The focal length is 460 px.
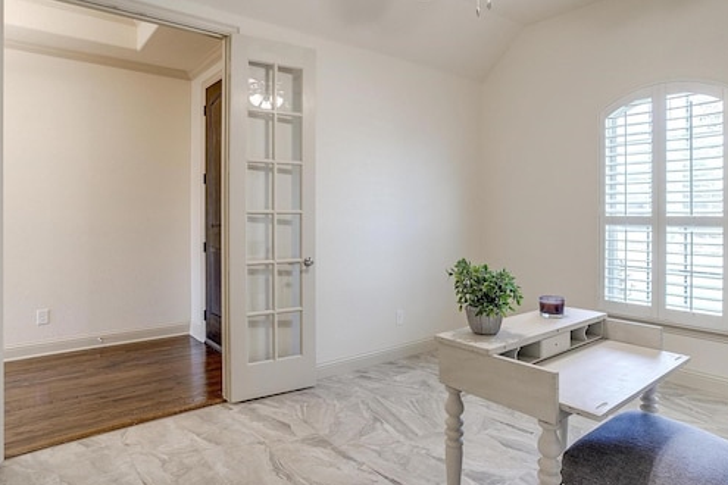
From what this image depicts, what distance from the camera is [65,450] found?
8.64 feet

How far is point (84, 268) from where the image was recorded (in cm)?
448

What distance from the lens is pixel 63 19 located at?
3.88m

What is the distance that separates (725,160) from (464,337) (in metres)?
2.72

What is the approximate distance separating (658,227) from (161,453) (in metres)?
3.72

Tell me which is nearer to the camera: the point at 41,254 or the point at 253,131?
the point at 253,131

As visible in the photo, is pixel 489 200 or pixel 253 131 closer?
pixel 253 131

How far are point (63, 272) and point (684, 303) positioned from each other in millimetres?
5266

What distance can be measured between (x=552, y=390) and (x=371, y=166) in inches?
109

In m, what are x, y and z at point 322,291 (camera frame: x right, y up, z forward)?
(-0.33, -0.39, 3.72)

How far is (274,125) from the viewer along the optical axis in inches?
132

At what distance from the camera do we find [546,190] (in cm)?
426

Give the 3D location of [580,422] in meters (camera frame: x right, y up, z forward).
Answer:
(1.35, -1.12, 2.94)

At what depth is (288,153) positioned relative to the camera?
3444mm

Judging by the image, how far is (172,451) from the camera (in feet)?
8.61

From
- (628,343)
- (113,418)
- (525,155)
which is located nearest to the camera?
(628,343)

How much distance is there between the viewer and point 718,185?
128 inches

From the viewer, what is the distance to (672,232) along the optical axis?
346 cm

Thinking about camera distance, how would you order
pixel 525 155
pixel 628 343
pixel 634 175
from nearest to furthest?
pixel 628 343 < pixel 634 175 < pixel 525 155

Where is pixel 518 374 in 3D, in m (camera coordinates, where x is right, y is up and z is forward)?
(0.52, -0.44, 1.56)

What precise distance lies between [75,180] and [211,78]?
1599 mm

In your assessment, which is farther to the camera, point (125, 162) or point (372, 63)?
point (125, 162)

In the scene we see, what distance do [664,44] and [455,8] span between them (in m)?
1.64
